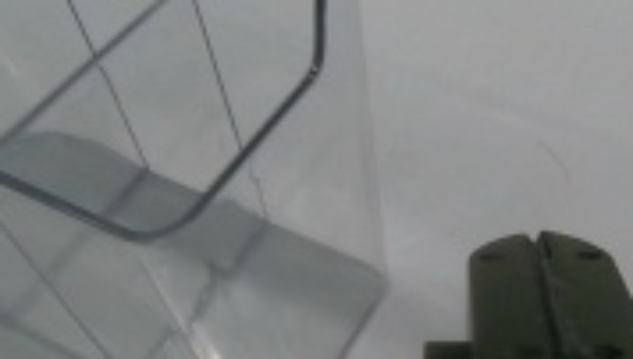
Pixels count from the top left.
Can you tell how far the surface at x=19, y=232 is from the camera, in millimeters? 146 millimeters
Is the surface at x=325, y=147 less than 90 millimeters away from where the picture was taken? no
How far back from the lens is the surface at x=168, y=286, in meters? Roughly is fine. 0.13 meters
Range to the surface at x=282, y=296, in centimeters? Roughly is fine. 16 centimeters
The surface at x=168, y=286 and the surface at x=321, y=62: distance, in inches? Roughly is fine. 2 inches
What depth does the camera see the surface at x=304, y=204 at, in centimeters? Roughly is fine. 15 centimeters
